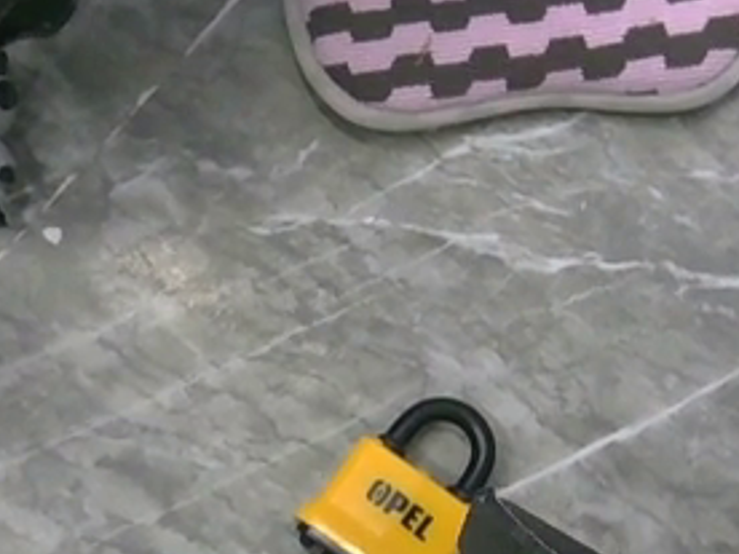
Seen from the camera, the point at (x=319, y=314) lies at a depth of 34.9 centimeters.
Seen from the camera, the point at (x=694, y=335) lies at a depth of 36.1 centimeters.
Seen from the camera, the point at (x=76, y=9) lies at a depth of 35.9 centimeters.
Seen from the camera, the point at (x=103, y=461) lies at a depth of 33.2 centimeters.
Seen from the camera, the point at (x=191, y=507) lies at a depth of 33.2 centimeters.
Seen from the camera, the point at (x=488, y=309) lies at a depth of 35.5 centimeters.
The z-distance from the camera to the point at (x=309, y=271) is 35.1 centimeters.
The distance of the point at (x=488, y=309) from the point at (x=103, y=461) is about 13.5 centimeters.
